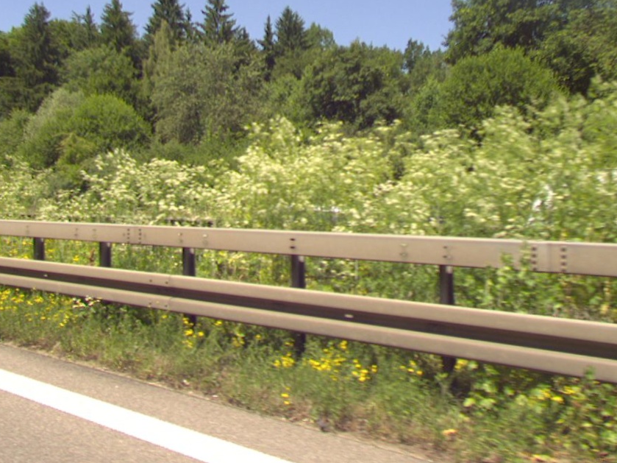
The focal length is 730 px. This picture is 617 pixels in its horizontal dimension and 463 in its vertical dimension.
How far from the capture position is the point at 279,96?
70.2 meters

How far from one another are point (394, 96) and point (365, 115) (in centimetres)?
380

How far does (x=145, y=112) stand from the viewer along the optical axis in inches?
2743

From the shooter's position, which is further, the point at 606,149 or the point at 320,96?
the point at 320,96

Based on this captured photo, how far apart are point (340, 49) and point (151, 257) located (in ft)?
156

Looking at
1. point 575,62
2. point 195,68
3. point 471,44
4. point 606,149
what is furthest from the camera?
point 195,68

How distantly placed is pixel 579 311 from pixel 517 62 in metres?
32.1

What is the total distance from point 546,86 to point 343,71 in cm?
2061

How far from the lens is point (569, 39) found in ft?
142

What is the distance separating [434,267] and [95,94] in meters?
67.1

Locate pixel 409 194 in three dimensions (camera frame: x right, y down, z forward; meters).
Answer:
(0.96, -0.35, 7.11)

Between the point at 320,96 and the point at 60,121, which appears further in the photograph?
the point at 60,121

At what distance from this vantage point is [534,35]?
4822cm

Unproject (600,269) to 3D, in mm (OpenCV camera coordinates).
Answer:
(1611, 200, 4212)

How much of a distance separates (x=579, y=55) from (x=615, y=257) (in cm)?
3886

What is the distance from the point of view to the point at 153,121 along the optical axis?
67268 millimetres

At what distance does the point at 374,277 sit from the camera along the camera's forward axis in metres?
7.13

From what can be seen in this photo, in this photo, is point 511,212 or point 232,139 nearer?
point 511,212

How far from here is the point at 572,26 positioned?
41854 millimetres

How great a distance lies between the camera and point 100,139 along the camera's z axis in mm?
60325

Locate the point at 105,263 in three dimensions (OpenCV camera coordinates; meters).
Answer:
(-2.63, 0.41, 9.39)

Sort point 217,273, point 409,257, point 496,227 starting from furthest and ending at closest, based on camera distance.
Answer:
point 217,273
point 496,227
point 409,257

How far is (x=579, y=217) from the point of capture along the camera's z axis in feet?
16.5
